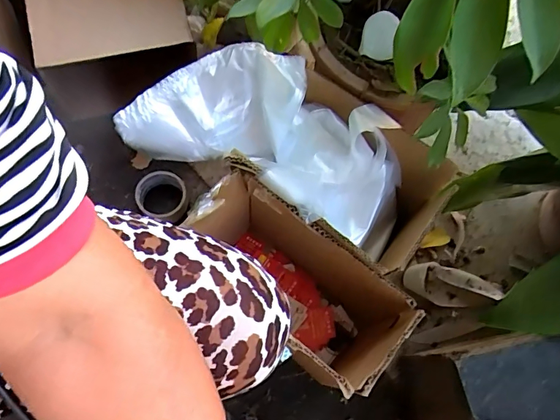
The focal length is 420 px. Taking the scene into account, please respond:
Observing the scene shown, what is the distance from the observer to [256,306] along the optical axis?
309 millimetres

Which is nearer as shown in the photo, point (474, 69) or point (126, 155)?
point (474, 69)

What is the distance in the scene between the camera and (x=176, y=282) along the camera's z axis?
12.04 inches

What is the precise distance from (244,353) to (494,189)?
1.589ft

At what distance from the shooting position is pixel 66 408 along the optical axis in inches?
9.26

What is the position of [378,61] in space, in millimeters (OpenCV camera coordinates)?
(144, -216, 616)

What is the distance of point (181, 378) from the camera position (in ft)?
0.851

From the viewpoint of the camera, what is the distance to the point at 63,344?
22.9 cm

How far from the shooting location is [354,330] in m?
0.704

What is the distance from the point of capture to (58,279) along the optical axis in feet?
0.733

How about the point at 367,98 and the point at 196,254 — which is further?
the point at 367,98

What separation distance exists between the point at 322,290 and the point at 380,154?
264 millimetres

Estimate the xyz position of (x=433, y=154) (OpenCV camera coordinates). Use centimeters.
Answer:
(16.6, -6.0, 45.6)

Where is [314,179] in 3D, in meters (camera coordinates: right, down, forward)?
(0.045, -0.039, 0.549)

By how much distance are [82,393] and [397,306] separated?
1.321 feet

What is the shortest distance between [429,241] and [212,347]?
577mm

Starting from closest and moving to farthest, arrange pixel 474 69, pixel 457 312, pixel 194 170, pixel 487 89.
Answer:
pixel 474 69 < pixel 487 89 < pixel 457 312 < pixel 194 170

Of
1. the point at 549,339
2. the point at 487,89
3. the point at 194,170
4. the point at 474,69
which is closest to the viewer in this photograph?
the point at 474,69

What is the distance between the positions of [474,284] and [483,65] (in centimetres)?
61.8

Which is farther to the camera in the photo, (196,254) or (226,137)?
(226,137)

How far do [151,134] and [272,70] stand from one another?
190 mm

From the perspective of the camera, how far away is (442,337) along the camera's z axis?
720 millimetres

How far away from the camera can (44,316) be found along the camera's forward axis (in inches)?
8.87
